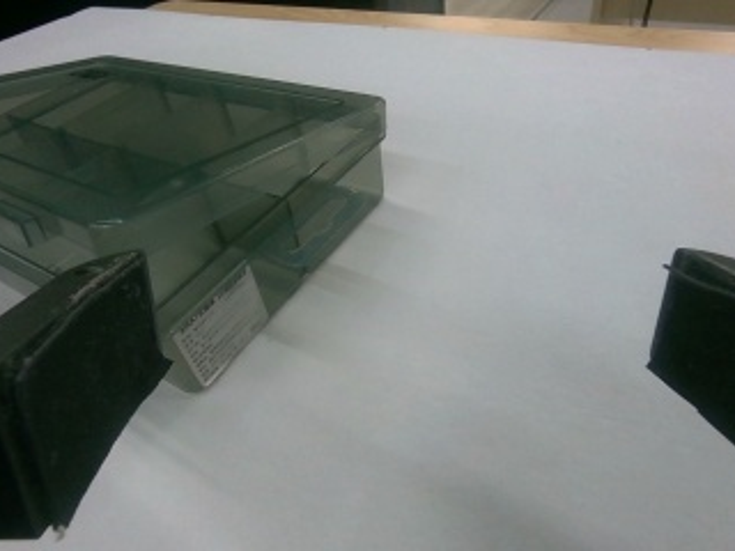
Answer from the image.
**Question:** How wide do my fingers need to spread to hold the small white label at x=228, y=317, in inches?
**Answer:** 1.3 in.

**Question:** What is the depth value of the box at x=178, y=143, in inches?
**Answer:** 8.5 in.

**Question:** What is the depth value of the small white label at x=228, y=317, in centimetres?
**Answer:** 16.7 cm.

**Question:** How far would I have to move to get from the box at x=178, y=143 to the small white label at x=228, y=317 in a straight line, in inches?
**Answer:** 3.7 in.

